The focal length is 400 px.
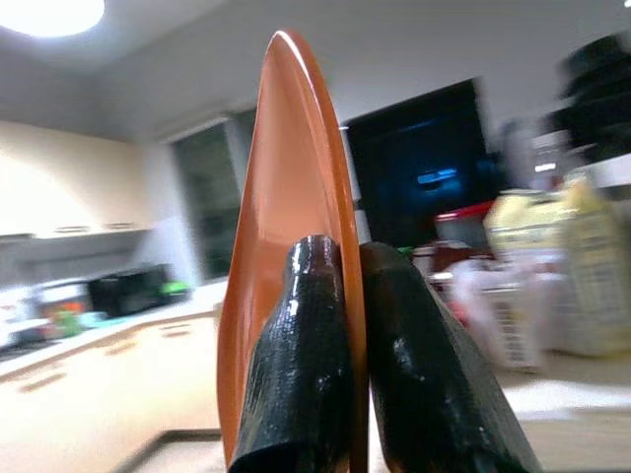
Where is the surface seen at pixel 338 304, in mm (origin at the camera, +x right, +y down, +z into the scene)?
(4, 12, 66)

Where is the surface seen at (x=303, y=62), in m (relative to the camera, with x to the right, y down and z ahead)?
(-0.003, -0.041, 0.096)

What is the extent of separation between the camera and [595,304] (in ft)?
1.557

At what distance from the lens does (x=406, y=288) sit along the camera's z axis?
2.69 inches

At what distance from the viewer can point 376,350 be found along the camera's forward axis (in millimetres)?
64

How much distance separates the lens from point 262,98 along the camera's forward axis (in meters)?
0.172

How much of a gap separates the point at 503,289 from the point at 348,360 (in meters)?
0.497

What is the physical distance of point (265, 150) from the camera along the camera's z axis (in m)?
0.180

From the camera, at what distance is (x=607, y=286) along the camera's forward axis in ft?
1.543

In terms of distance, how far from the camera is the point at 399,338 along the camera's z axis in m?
0.061

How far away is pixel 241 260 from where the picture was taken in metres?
0.235

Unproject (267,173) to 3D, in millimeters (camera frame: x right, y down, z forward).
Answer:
(-21, -27, 183)

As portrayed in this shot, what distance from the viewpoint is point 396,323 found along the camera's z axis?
0.205ft
